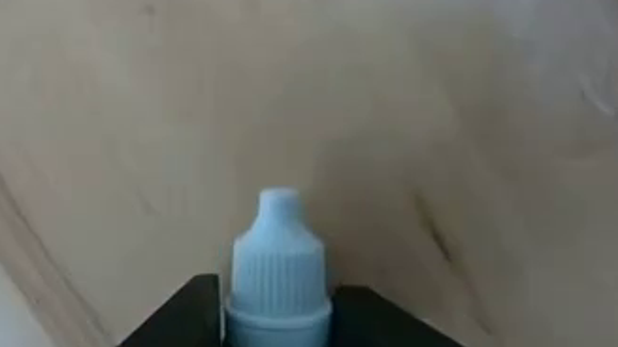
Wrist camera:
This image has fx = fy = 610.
How far is the small dark food coloring vial at (277, 327) from where the fingertips are? Tell me briefly.
approx 1.9 cm

